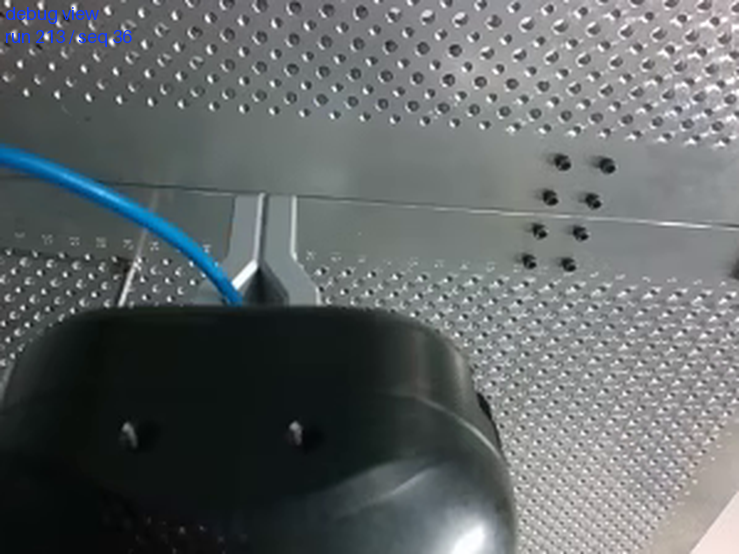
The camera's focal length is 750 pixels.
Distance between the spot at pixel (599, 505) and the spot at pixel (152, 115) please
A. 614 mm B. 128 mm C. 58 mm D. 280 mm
A
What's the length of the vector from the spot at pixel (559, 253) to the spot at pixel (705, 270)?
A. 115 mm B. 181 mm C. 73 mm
A
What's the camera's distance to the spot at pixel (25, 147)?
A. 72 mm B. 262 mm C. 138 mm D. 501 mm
D
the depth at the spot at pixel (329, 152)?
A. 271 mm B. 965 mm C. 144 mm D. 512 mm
D
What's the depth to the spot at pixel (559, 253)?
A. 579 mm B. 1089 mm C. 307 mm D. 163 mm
A
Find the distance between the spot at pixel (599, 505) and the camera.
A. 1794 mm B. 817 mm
B
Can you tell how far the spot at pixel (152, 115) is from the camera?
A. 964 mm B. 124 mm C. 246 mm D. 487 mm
D
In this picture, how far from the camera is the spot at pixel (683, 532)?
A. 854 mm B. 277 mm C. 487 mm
A
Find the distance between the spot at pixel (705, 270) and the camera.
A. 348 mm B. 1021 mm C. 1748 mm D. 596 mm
D
